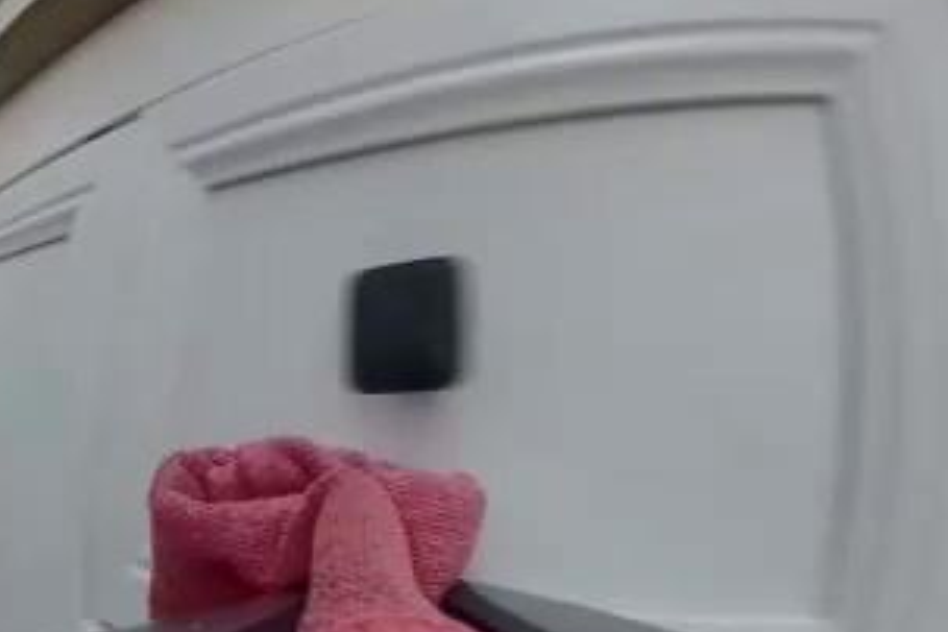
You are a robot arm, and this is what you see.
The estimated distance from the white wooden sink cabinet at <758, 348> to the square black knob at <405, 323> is 8.5 centimeters.
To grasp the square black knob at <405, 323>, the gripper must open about 3.0 centimeters.
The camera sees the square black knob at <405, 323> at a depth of 11.7 centimeters.
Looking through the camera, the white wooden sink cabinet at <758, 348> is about 9.5 centimeters away.
